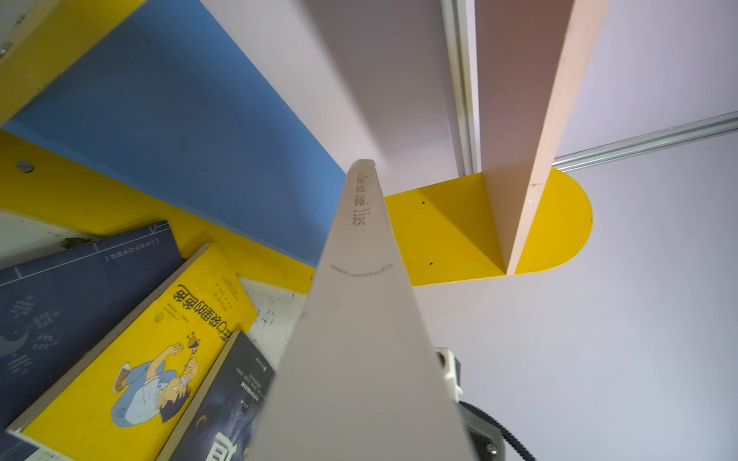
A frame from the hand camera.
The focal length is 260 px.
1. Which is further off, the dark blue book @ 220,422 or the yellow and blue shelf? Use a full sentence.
Ranking the dark blue book @ 220,422 and the yellow and blue shelf by depth, the farther comes out as the dark blue book.
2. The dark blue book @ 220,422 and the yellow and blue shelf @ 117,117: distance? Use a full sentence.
distance from the dark blue book @ 220,422 to the yellow and blue shelf @ 117,117 is roughly 33.6cm
